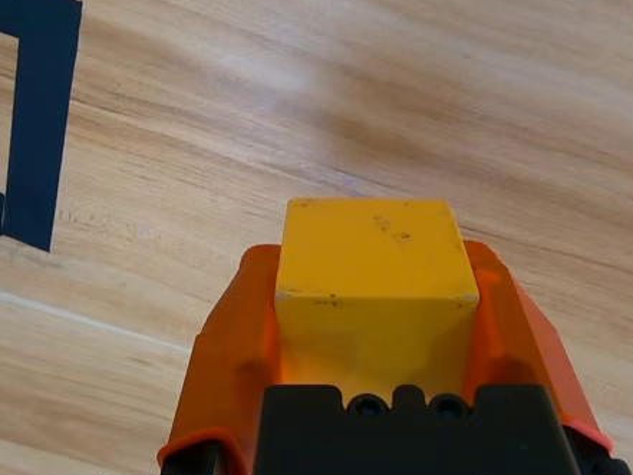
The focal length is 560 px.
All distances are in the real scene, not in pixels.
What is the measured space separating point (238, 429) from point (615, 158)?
0.170 metres

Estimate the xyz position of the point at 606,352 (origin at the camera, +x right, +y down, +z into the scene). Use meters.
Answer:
(0.125, 0.049, 0.235)

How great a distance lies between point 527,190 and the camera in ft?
0.674

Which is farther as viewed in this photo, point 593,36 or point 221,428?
point 593,36

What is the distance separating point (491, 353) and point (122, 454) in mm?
243

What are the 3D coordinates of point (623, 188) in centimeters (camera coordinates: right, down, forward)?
(11.4, -1.8, 20.2)

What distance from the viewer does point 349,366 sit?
0.417 feet

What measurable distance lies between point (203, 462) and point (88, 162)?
0.522 feet

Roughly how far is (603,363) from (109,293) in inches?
8.47

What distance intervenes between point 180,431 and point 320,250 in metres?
0.050

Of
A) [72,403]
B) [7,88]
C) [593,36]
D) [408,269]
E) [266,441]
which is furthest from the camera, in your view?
[72,403]

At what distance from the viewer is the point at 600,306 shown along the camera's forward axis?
0.739 ft

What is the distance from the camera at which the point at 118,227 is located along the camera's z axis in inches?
9.02

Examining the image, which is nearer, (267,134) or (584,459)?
(584,459)

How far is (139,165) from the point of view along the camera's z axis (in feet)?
0.709

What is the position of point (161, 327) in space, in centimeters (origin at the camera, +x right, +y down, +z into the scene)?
(-6.8, 4.0, 25.0)

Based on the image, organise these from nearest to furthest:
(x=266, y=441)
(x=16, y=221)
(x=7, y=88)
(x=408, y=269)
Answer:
1. (x=266, y=441)
2. (x=408, y=269)
3. (x=7, y=88)
4. (x=16, y=221)

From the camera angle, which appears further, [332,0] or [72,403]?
[72,403]

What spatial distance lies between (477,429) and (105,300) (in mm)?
204

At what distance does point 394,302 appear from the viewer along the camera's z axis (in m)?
0.115

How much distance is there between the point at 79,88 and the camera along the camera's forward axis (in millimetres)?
204

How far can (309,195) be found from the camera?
215mm

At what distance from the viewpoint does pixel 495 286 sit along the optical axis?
4.70 inches
